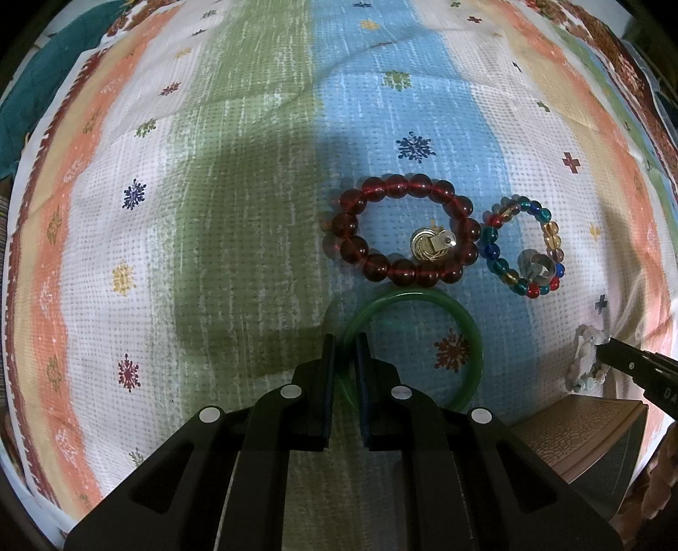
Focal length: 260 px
**Measure the straight-line distance from the striped cloth seen at column 170, row 212 to point column 546, row 175. I need it in millimetres. Roughly is fine. Leave out the unit.**
246

**Order point column 337, row 429 and point column 367, row 160 by distance to the camera: which is closest?**
point column 337, row 429

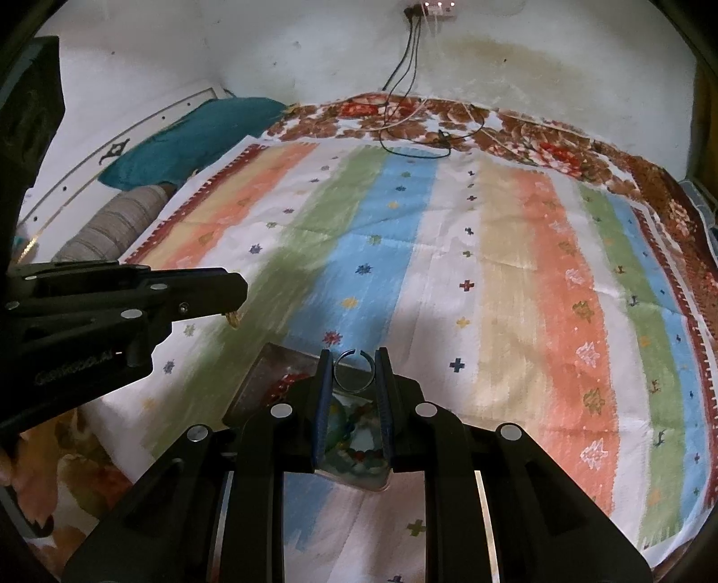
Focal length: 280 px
**Measure the straight-line distance from the tray seen at column 251, row 390 to point column 250, row 303. I need it in millimetres. Roughly is fine. Leave out the unit.**
155

**Order point column 250, row 303 and the tray seen at column 251, row 390 by distance to the camera: which is closest?**
tray seen at column 251, row 390

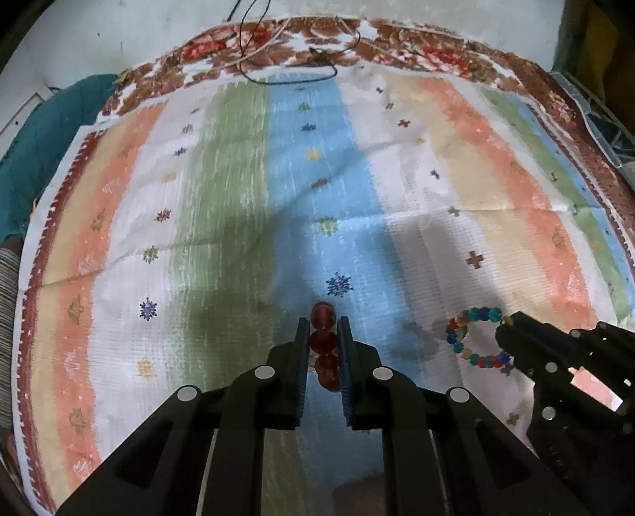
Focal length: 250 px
**Measure the straight-line distance from the striped cloth seen at column 237, row 191 to point column 523, row 353. I need it in millimetres. Roughly is fine. Leave out the unit.**
291

**Order point column 285, row 325 and the striped cloth seen at column 237, row 191 by distance to the camera: which is closest?**
point column 285, row 325

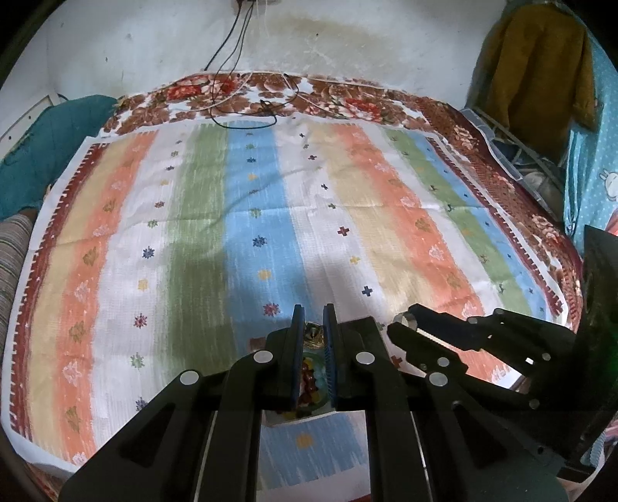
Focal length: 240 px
**Measure the straight-line distance from point column 202, row 104 to the striped cloth seen at column 193, row 216. I need it in millimetres. Roughly is fine. Leave out the unit.**
534

**Order point column 478, row 224 and the striped cloth seen at column 193, row 216 by distance to the camera: which is closest?**
striped cloth seen at column 193, row 216

